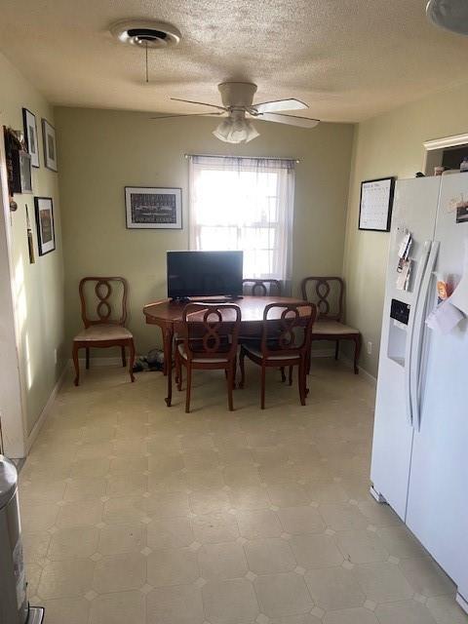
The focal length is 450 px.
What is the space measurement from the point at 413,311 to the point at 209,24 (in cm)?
163

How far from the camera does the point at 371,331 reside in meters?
4.36

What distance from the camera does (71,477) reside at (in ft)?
8.85

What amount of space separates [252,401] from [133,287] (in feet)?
5.57

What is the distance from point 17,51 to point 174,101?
4.66 feet

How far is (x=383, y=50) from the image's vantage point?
2.41m

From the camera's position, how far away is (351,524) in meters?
2.34

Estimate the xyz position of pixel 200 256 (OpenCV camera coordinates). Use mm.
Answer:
(-317, -520, 4270)

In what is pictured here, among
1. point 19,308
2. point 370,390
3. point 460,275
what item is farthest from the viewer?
point 370,390

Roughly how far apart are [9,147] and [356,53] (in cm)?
205

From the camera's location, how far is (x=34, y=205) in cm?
331

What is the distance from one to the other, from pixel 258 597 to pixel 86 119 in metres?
4.03

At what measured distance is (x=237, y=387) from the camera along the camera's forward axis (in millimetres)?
4145

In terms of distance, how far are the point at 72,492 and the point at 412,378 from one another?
1.93 meters

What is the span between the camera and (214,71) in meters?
2.84

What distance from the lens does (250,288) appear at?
185 inches

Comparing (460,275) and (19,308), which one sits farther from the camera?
(19,308)

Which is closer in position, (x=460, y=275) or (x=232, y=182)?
(x=460, y=275)

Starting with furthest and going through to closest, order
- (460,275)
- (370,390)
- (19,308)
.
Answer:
(370,390) > (19,308) > (460,275)

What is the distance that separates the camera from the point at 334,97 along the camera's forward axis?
3.49m

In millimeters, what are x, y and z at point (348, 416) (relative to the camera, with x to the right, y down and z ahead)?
(914, 837, 3613)

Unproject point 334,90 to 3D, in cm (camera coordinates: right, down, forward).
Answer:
(73, -160, 326)

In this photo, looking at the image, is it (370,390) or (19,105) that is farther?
(370,390)
